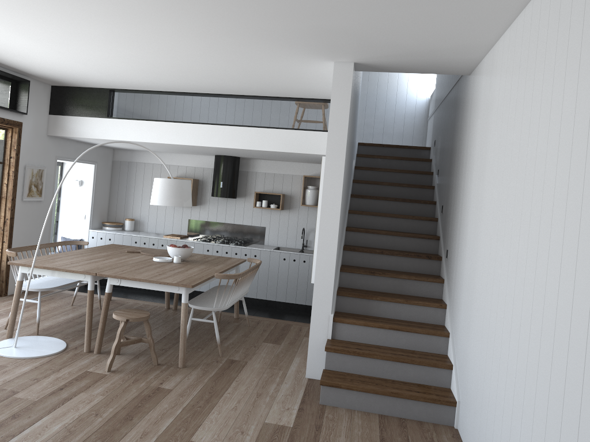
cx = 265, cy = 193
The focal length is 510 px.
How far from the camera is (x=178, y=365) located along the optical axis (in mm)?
4588

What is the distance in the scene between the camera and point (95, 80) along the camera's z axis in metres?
6.45

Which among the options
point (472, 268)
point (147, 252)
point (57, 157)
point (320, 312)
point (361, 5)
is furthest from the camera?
point (57, 157)

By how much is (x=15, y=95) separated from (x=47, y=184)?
4.30 ft

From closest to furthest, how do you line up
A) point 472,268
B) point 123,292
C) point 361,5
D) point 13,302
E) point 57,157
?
point 361,5 < point 472,268 < point 13,302 < point 57,157 < point 123,292

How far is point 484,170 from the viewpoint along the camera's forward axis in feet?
12.0

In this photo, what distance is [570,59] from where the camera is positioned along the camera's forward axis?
7.22 feet

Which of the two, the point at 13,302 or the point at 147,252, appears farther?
the point at 147,252

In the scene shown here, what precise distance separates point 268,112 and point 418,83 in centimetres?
282

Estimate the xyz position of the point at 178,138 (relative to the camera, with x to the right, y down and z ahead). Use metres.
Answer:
(-1.15, -0.72, 6.71)

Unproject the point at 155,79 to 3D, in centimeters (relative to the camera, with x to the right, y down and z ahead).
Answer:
(-130, -136, 602)

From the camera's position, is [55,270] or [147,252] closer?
[55,270]

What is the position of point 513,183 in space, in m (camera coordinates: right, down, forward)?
(1.41, -0.06, 2.90)

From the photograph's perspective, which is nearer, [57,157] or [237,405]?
[237,405]

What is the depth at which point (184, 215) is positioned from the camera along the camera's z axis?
28.5ft

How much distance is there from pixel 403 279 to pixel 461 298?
0.90 metres

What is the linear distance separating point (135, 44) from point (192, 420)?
316 cm

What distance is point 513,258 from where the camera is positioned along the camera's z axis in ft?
9.09

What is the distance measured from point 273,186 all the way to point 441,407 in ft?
16.5

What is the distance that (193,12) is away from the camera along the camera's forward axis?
11.8ft

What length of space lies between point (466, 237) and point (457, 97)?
176cm

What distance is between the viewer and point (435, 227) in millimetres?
5699

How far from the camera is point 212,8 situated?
3.46 metres
